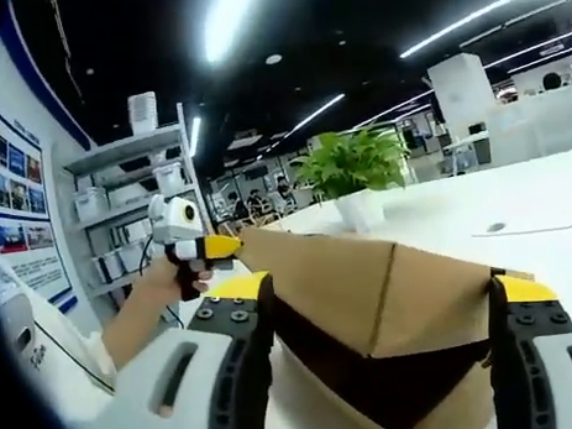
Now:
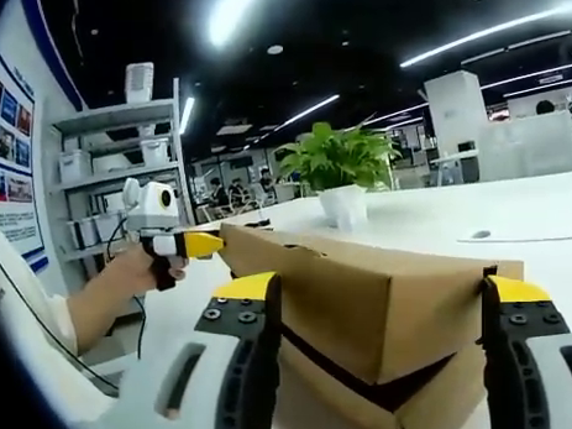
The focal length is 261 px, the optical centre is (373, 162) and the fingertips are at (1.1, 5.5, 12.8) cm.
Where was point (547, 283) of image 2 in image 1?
[559, 278]
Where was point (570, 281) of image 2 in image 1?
out of view
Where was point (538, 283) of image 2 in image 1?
[545, 282]
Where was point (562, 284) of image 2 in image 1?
out of view
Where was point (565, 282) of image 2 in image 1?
out of view
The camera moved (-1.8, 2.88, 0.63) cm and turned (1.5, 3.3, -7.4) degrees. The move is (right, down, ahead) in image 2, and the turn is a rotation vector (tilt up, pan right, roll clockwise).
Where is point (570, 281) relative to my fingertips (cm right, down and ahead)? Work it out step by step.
Match in image 1: out of view, so can't triangulate
Depth by eye ≈ 22.8 cm
Right of the camera ≈ 24.3 cm
Down from the camera ≈ 14.6 cm
Offset = (right, down, depth) − fingertips = (24.3, 14.6, 22.8) − (1.1, 5.5, 12.8) = (23.2, 9.1, 10.0) cm
If I closed now, would that point be between the fingertips? no
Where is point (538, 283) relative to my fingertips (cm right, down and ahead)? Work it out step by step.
Match in image 1: (545, 282)
Lens distortion: too large to triangulate
Depth by eye ≈ 25.5 cm
Right of the camera ≈ 20.8 cm
Down from the camera ≈ 15.3 cm
Offset = (right, down, depth) − fingertips = (20.8, 15.3, 25.5) − (1.1, 5.5, 12.8) = (19.7, 9.8, 12.7) cm
If I closed now, would that point be between the fingertips? no
